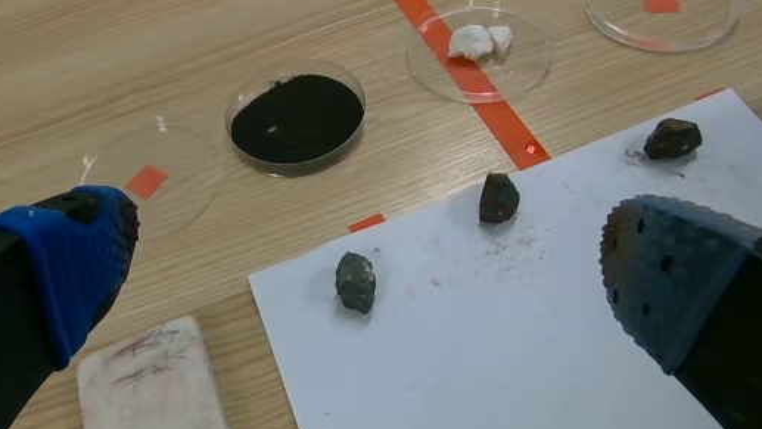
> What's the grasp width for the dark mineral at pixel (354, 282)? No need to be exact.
Probably around 2 centimetres.
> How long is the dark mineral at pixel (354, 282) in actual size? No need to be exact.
Somewhere around 3 centimetres.
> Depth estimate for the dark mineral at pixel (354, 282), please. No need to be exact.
Around 28 centimetres.
